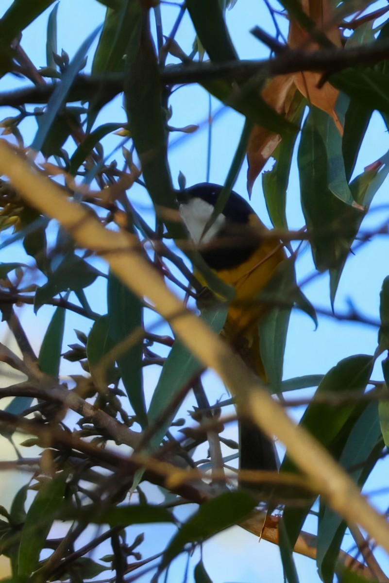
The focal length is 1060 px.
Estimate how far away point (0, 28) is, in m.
0.388
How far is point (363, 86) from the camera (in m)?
0.373
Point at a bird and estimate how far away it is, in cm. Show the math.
Location: (246, 278)
Edge pixels: (218, 184), (267, 469)
Size in pixels = √((267 - 218)² + (469 - 184)²) = 289 px
Real size ≈ 17.4 cm
Distance = focal length × real size / size in pixels = 1060 × 17.4 / 289 = 63.8 cm
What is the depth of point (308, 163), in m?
0.455
